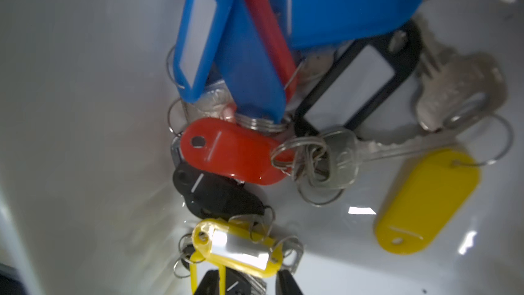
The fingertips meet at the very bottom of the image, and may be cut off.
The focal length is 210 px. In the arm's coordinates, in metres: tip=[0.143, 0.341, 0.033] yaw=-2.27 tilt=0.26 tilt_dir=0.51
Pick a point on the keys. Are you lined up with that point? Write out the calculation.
Keys: pixel (234, 150)
Going straight down, the gripper lands at: (245, 262)
Offset right in the image ≈ -0.003 m
Offset up in the image ≈ 0.058 m
Image right, in the arm's axes = (cos(yaw), sin(yaw)) = (cos(-2.27), sin(-2.27)) = (-0.644, -0.765)
Image up, in the arm's axes = (-sin(yaw), cos(yaw)) = (0.765, -0.644)
Move = offset right × image right + offset up × image up = -0.003 × (-0.644, -0.765) + 0.058 × (0.765, -0.644) = (0.046, -0.035) m
New position = tip + move = (0.143, 0.341) + (0.046, -0.035) = (0.189, 0.306) m
Length of the move = √(0.046² + (-0.035)²) = 0.058 m
Lined up (within 0.02 m)? 0.058 ≥ 0.02, so no
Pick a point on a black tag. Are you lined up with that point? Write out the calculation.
Black tag: pixel (238, 289)
Going straight down, the gripper lands at: (245, 262)
Offset right in the image ≈ -0.006 m
Offset up in the image ≈ -0.029 m
Image right, in the arm's axes = (cos(yaw), sin(yaw)) = (cos(-2.27), sin(-2.27)) = (-0.644, -0.765)
Image up, in the arm's axes = (-sin(yaw), cos(yaw)) = (0.765, -0.644)
Move = offset right × image right + offset up × image up = -0.006 × (-0.644, -0.765) + (-0.029) × (0.765, -0.644) = (-0.018, 0.023) m
New position = tip + move = (0.143, 0.341) + (-0.018, 0.023) = (0.125, 0.364) m
Length of the move = √((-0.018)² + 0.023²) = 0.029 m
Lined up (within 0.02 m)? 0.029 ≥ 0.02, so no
